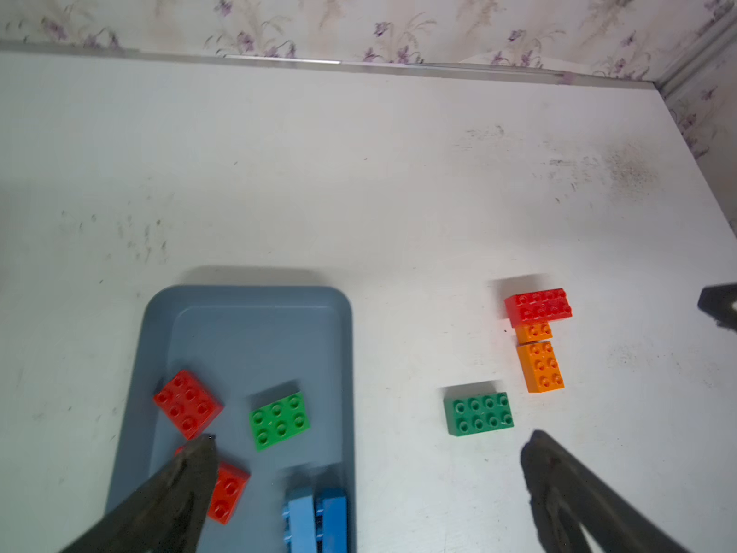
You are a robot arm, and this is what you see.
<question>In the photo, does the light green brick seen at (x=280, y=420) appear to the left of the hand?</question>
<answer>Yes</answer>
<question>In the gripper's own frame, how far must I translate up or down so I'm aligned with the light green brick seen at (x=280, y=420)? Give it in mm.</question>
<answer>Down 148 mm.</answer>
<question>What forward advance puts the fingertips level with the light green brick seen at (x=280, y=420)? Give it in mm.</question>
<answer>Approx. 129 mm.</answer>
